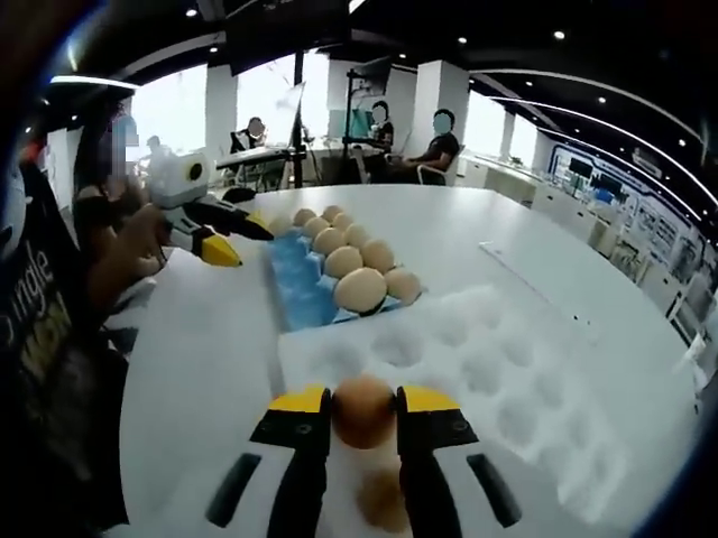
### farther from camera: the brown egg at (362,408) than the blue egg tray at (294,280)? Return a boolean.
False

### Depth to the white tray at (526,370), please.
~16.2 centimetres

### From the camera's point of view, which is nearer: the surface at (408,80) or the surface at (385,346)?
The surface at (385,346)

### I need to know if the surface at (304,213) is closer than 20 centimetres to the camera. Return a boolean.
False

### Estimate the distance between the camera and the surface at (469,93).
~397.9 centimetres

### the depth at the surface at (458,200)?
~71.0 centimetres

